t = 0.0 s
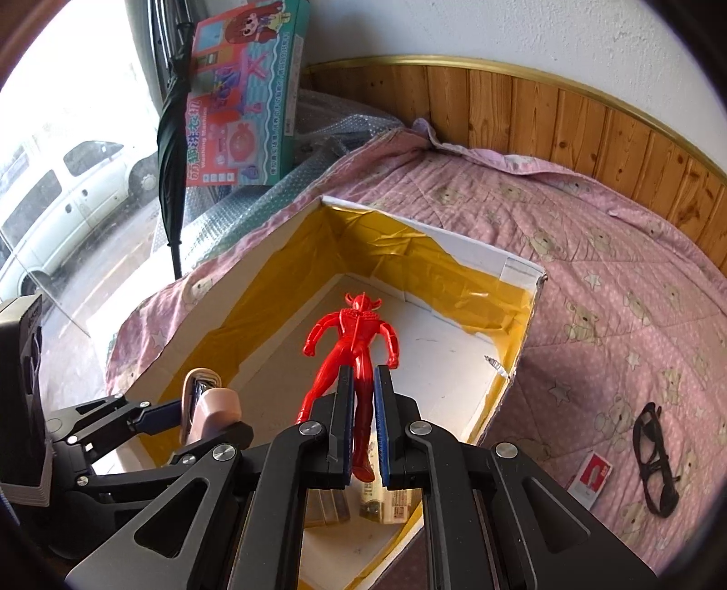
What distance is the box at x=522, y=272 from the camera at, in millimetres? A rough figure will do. 184
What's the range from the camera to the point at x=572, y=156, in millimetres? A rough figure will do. 356
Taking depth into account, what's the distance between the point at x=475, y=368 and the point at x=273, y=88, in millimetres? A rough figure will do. 612
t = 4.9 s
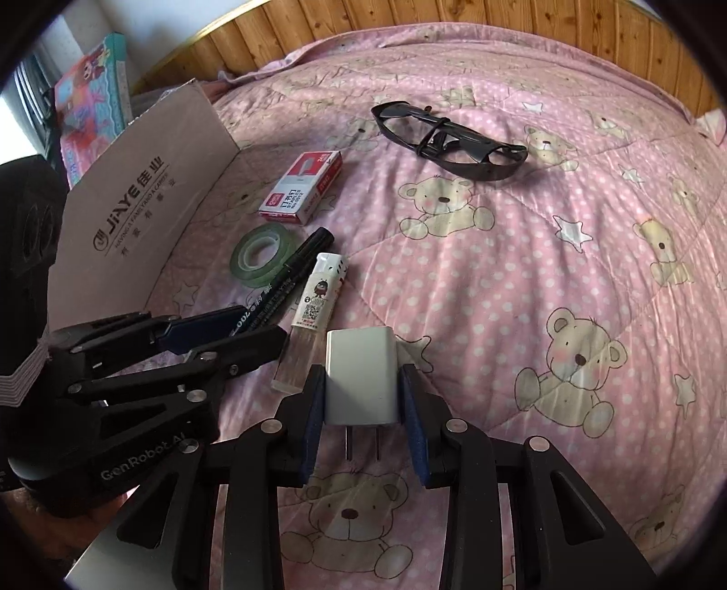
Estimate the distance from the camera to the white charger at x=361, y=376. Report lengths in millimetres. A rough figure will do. 111
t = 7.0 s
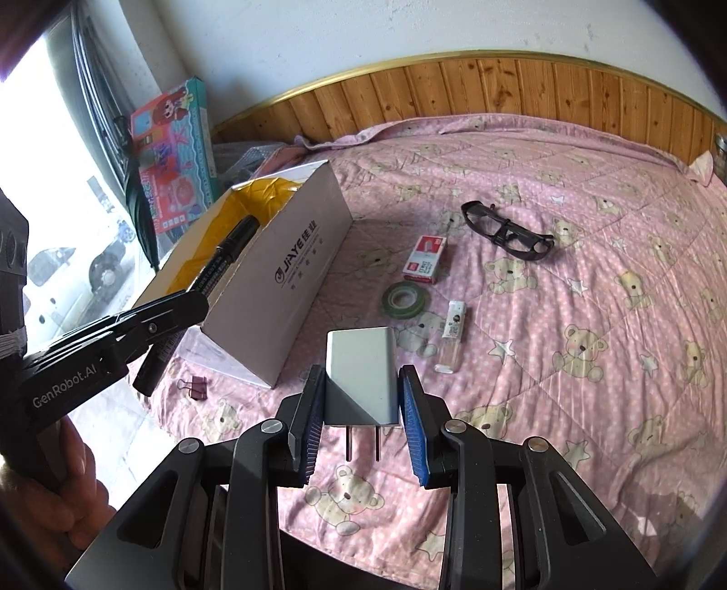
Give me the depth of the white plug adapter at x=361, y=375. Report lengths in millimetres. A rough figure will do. 111
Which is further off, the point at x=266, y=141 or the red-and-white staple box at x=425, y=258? point at x=266, y=141
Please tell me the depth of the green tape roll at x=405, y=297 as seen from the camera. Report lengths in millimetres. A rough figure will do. 318
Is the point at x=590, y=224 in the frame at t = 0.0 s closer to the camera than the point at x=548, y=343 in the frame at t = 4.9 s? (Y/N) N
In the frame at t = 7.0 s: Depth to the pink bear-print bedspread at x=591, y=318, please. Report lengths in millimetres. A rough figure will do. 223
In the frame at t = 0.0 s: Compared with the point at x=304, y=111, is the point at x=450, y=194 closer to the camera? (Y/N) Y
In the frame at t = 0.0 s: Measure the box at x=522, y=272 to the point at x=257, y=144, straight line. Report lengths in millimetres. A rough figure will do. 561
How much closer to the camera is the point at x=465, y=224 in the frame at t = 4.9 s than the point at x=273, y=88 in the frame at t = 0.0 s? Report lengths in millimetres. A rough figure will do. 280
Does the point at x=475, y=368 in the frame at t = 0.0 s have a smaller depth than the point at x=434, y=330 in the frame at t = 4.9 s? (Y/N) N
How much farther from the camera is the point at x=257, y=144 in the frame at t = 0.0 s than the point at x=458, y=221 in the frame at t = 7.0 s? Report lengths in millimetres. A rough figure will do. 120
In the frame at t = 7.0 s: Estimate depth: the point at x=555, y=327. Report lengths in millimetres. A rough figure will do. 234
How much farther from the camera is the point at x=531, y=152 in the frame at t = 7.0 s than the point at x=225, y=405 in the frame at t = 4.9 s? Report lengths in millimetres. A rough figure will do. 321
